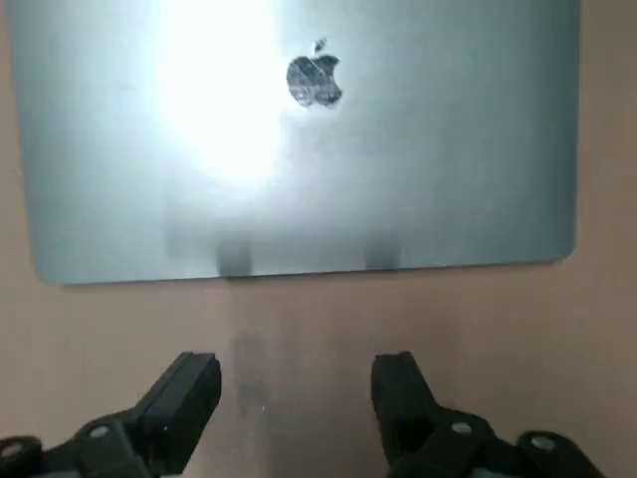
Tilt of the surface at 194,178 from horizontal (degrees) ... 2
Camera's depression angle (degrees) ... 84
